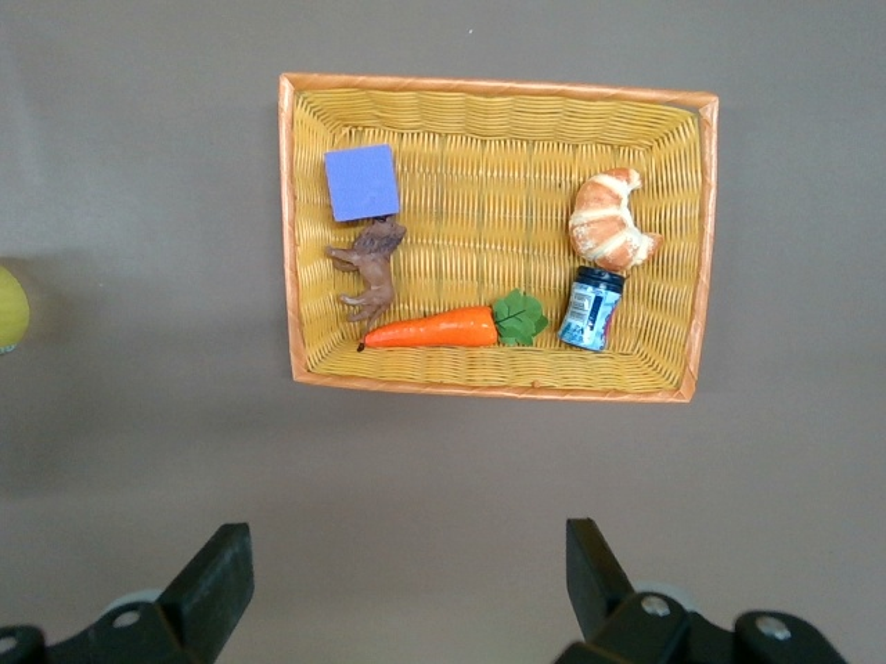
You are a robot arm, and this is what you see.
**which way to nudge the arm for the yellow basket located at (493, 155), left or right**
right

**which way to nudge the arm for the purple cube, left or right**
left

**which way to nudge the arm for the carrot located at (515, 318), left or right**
right

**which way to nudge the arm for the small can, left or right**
right

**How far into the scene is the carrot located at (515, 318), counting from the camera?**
approximately 20.9 inches

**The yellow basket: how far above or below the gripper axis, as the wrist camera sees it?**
7.6 inches up

